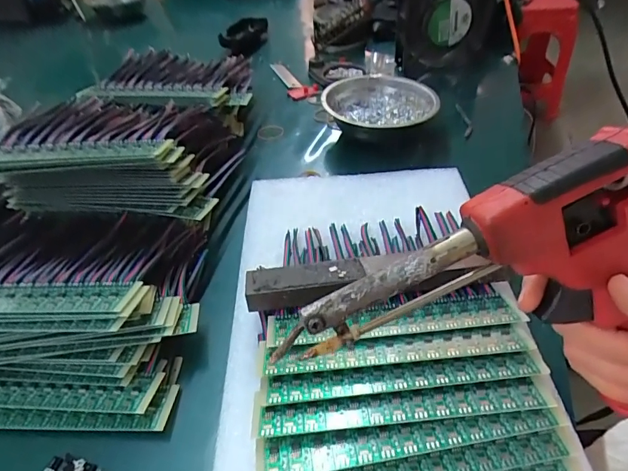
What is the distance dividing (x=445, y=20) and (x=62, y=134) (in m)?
0.454

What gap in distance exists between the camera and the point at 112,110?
0.444m

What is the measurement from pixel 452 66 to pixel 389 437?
0.530 m

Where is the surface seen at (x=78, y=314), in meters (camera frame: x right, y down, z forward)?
(-0.146, 0.049, 0.267)

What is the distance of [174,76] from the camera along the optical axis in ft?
1.796

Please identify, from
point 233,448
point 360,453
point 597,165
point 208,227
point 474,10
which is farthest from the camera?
point 474,10

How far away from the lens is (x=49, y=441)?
27.7cm

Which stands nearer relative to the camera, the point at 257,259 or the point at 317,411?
the point at 317,411

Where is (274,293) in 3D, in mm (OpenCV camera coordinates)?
(-27, 39, 291)

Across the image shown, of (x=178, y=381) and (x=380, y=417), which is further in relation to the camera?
(x=178, y=381)

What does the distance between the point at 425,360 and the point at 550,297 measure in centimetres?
8.0

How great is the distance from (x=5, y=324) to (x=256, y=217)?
0.656ft

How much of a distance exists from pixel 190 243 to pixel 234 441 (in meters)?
0.181

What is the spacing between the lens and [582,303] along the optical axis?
20.6cm

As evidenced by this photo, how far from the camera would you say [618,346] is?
0.207m

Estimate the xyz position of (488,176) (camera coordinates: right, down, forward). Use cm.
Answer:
(30.5, -10.4, 75.6)

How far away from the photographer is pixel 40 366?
0.944 feet

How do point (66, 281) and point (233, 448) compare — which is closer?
point (233, 448)

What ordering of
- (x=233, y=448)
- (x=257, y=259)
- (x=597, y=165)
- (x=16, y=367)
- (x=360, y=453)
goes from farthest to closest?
(x=257, y=259) → (x=16, y=367) → (x=233, y=448) → (x=360, y=453) → (x=597, y=165)

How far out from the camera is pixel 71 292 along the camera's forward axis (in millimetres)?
283

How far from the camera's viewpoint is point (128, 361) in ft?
0.928

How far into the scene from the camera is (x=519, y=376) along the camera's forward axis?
24.5 cm

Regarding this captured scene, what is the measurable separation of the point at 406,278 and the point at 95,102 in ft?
1.308
